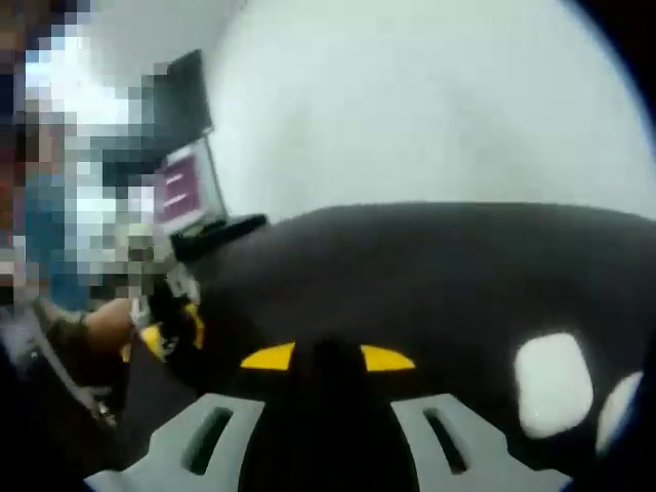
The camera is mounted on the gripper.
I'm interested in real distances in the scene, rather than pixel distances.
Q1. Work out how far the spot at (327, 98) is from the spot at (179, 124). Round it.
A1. approx. 52 centimetres

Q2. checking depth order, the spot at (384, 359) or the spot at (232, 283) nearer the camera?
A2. the spot at (384, 359)

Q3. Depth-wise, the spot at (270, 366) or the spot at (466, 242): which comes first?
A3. the spot at (270, 366)

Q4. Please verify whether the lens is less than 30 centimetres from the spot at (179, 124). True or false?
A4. false

